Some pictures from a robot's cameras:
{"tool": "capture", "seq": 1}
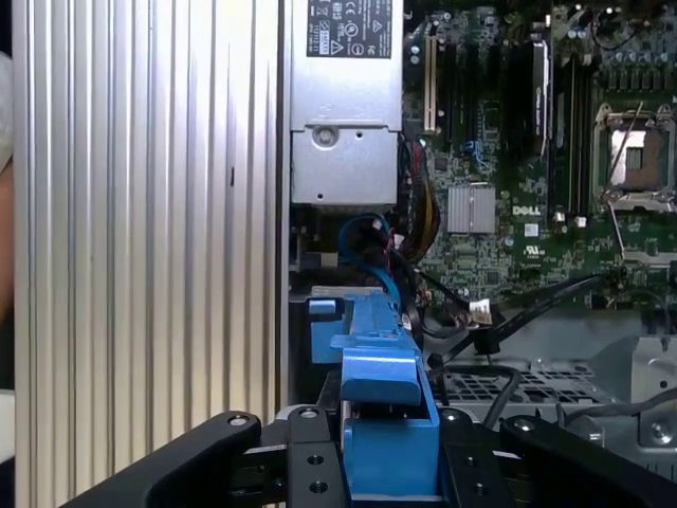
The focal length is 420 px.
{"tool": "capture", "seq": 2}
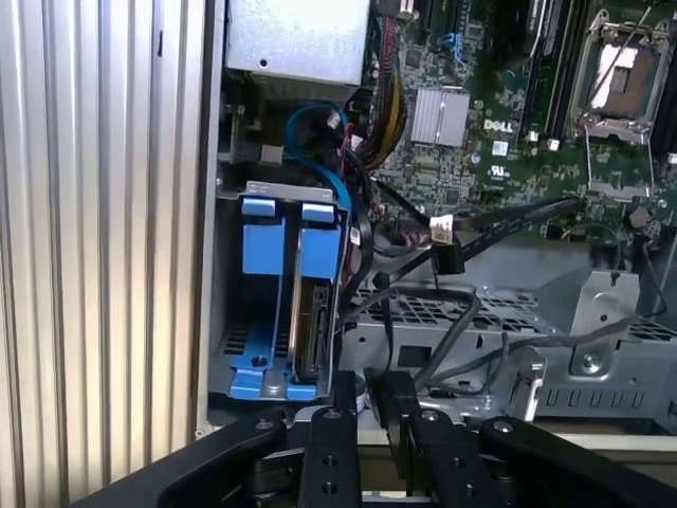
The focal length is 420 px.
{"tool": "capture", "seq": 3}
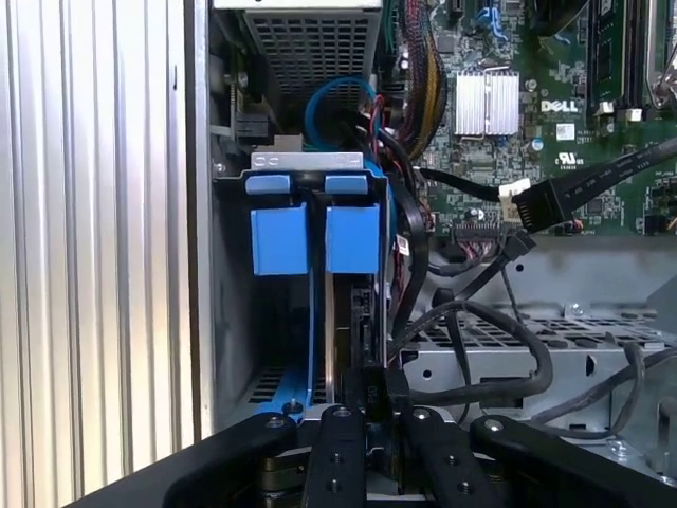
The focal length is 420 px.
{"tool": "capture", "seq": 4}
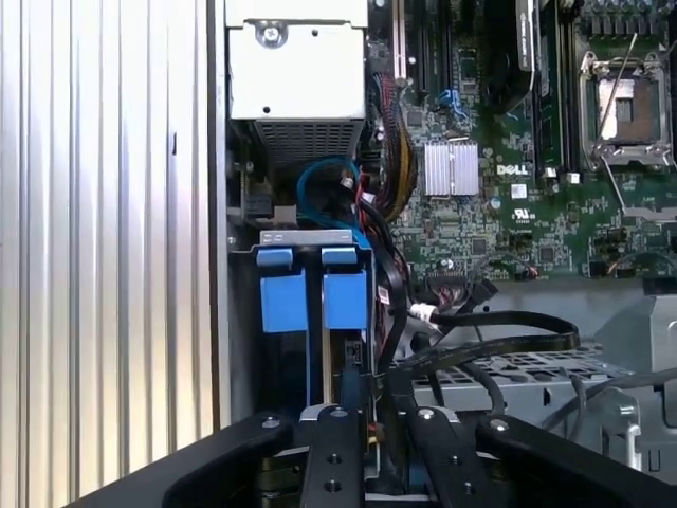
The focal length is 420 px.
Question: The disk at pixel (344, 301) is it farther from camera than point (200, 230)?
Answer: No

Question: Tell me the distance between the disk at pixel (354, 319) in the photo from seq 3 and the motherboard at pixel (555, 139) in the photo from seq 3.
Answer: 222 millimetres

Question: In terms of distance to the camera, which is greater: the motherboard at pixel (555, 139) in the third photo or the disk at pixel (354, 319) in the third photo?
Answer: The motherboard

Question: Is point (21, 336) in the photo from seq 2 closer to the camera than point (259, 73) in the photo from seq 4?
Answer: No

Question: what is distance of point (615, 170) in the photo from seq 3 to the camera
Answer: 152 millimetres

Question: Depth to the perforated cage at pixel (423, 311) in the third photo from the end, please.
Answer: 337 millimetres

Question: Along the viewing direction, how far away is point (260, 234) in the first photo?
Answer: 414 millimetres

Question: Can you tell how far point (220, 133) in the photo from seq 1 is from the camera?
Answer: 412 millimetres

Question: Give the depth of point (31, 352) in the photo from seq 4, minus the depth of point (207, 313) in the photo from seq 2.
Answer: 125 millimetres

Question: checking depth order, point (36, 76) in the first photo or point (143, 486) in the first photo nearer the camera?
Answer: Point (143, 486) in the first photo

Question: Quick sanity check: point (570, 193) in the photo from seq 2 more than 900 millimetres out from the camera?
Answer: No

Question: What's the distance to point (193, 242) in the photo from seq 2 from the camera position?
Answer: 367 millimetres

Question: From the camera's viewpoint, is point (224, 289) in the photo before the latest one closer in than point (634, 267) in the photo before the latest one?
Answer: Yes

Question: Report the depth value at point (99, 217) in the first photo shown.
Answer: 412 millimetres

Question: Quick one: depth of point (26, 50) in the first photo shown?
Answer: 412 millimetres

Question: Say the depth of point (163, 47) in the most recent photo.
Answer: 353 millimetres

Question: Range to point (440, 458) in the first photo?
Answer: 99 millimetres

